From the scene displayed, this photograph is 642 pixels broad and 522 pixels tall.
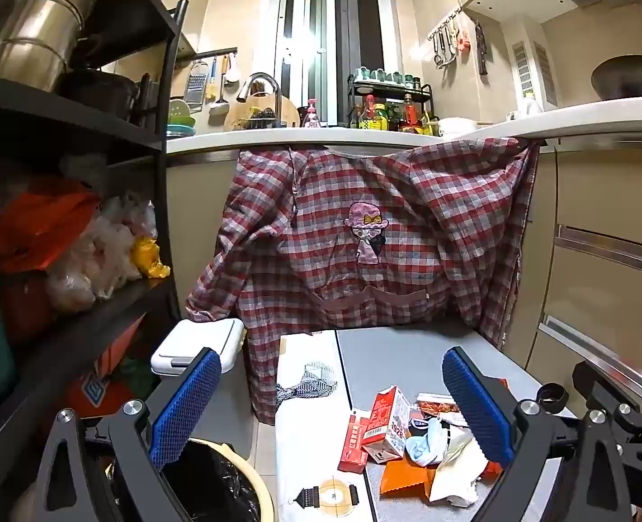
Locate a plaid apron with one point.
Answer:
(369, 233)

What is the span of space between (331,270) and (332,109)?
966 mm

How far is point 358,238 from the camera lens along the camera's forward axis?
2.266 ft

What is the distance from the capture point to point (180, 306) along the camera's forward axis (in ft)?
2.348

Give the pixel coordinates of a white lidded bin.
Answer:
[201,344]

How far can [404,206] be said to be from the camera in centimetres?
60.9

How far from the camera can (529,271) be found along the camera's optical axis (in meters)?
0.456

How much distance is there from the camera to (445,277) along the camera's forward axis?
1.999 feet

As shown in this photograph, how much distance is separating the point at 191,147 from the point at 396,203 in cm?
54.3

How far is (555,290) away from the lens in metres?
0.382

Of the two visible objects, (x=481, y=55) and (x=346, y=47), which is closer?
(x=481, y=55)

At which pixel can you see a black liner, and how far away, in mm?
[217,495], 264 mm

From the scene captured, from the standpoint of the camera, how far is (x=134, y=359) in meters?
0.587

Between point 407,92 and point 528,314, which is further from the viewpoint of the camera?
point 407,92

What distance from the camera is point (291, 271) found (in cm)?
73.4

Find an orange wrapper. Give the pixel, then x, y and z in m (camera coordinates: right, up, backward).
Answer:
(402, 479), at (0.092, -0.254, -0.240)

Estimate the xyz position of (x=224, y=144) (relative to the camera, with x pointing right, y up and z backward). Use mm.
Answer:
(-249, 298, -645)

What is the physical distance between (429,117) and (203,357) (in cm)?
134.6

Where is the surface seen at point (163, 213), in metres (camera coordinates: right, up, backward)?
(-0.416, 0.127, -0.646)

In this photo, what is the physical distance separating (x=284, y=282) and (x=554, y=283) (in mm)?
647

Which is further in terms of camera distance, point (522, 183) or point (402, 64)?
point (402, 64)
